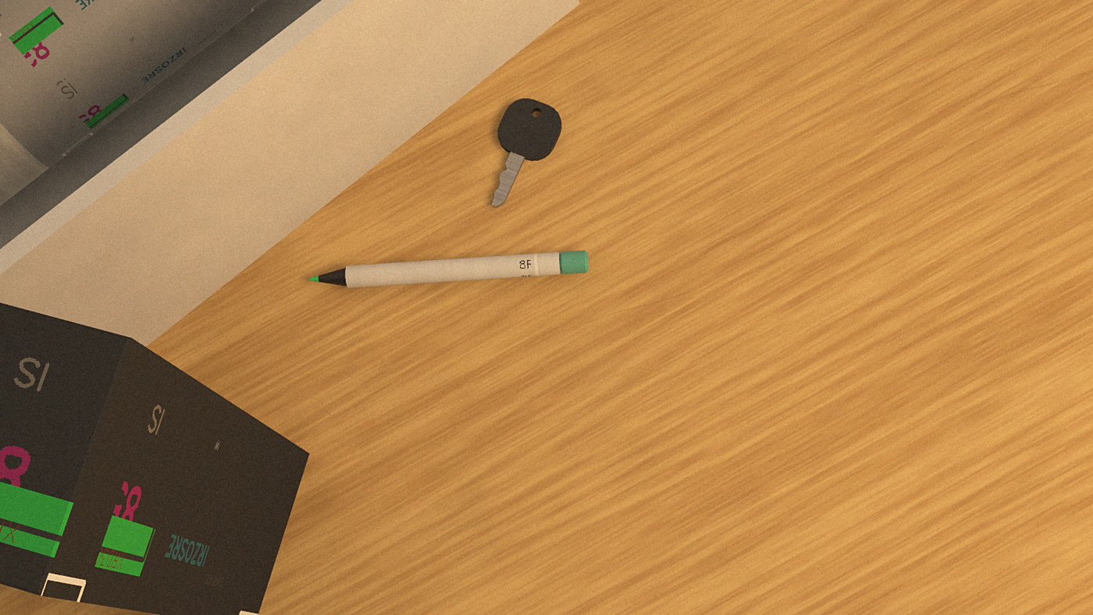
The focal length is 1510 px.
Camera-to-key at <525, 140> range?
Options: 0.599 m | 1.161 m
0.599 m
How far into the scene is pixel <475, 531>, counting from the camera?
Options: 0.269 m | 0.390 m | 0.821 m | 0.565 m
0.565 m
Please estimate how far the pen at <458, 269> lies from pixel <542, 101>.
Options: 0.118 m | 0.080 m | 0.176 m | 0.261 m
0.080 m
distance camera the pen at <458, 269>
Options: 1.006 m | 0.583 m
0.583 m
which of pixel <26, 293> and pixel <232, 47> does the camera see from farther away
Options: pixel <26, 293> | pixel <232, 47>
pixel <232, 47>
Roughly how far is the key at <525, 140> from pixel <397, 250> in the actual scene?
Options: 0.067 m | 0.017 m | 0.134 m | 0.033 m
0.067 m
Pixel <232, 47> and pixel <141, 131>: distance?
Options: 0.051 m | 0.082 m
0.051 m
